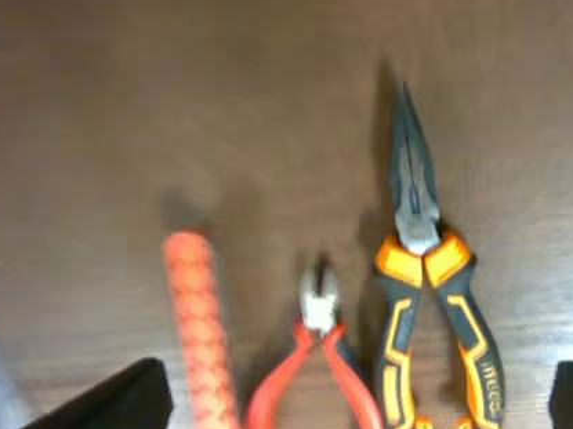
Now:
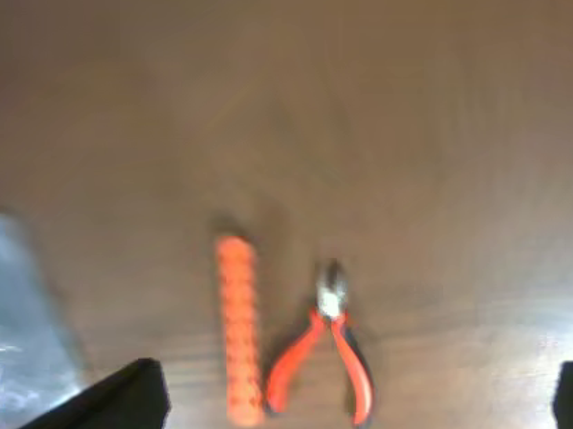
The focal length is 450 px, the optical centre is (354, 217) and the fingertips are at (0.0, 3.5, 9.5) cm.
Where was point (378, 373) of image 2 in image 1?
[388, 400]
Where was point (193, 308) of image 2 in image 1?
[147, 323]
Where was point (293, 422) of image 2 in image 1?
out of view
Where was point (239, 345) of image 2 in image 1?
[204, 373]
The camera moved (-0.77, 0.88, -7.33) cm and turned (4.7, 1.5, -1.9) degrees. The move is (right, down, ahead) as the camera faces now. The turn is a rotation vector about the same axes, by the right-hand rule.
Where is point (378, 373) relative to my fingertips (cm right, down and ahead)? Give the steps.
Match in image 1: (388, 400)
Lens distortion: small
Corrected for the turn = (388, 400) rotated by (-4.7, -1.5, 1.9) degrees = (370, 445)
Disparity in y = 445 − 373 = 72 px
Pixels from centre = 445 − 217 = 228 px
Depth = (focal length × move down − pixels from centre × move ahead) / disparity = (450 × 0.88 − 228 × (-7.33)) / 72 = (396 − (-1671.24)) / 72 = 2067.24 / 72 = 28.7 cm
Right of the camera = (x − centre x) × depth / focal length = (378 − 354) × 28.7 / 450 = 1.5 cm
Down from the camera = (y − centre y) × depth / focal length = (373 − 217) × 28.7 / 450 = 9.9 cm
From the fingertips = (right, down, depth) − fingertips = (1.5, 9.9, 28.7) − (0.0, 3.5, 9.5) = (1.5, 6.4, 19.2) cm
Between the fingers? no
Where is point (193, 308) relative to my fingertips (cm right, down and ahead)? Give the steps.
Match in image 1: (147, 323)
Lens distortion: small
Corrected for the turn = (147, 323) rotated by (-4.7, -1.5, 1.9) degrees = (123, 357)
Disparity in x = 123 − 193 = -70 px
Pixels from centre = 123 − 354 = -231 px
Depth = (focal length × move right − pixels from centre × move ahead) / disparity = (450 × (-0.77) − (-231) × (-7.33)) / (-70) = (-346.5 − 1693.23) / (-70) = -2039.73 / (-70) = 29.1 cm
Right of the camera = (x − centre x) × depth / focal length = (193 − 354) × 29.1 / 450 = -10.4 cm
Down from the camera = (y − centre y) × depth / focal length = (308 − 217) × 29.1 / 450 = 5.9 cm
From the fingertips = (right, down, depth) − fingertips = (-10.4, 5.9, 29.1) − (0.0, 3.5, 9.5) = (-10.4, 2.4, 19.6) cm
Between the fingers? no
